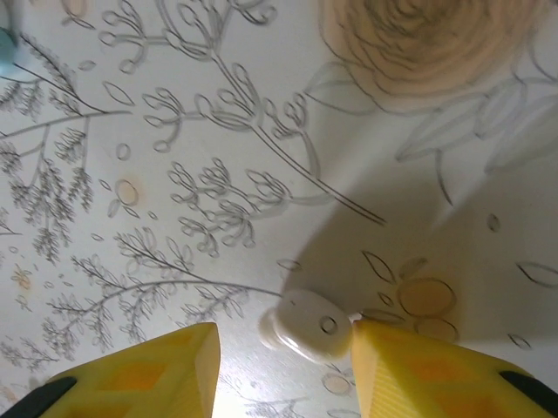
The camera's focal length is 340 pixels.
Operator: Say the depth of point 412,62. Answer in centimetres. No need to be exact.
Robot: Approx. 7 centimetres.
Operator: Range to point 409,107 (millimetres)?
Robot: Approx. 69 millimetres.
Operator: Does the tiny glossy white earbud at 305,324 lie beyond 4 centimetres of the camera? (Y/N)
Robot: Y.
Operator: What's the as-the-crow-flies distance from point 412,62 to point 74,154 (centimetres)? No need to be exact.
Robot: Approx. 11 centimetres.
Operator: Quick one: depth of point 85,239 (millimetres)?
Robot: Approx. 129 millimetres.
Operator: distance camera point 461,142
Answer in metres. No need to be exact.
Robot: Approx. 0.07 metres.
